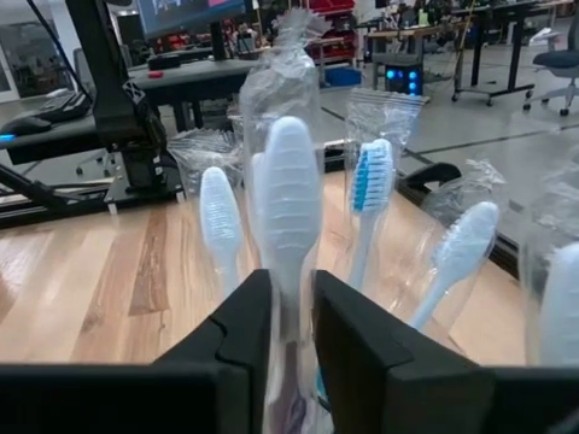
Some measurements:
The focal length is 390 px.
Prompt: what depth is the surface at (146, 83) at
[meters] A rough figure will do. Number only.
Response: 1.00

Prompt: What's the camera's distance to the surface at (419, 345) in meters? A rough figure will do. Number only.
Response: 0.07

Prompt: What's the distance from my viewpoint to the wrapped toothbrush @ (292, 192) in meters? A rough figure will do. Number only.
Response: 0.09

Prompt: What is the true 3D distance from the surface at (440, 146) to the wrapped toothbrush @ (292, 192) in meters? A rough figure will do. Number only.
Response: 3.55

Prompt: The surface at (100, 97): more than 1.2 m from the lens or not?
Response: no

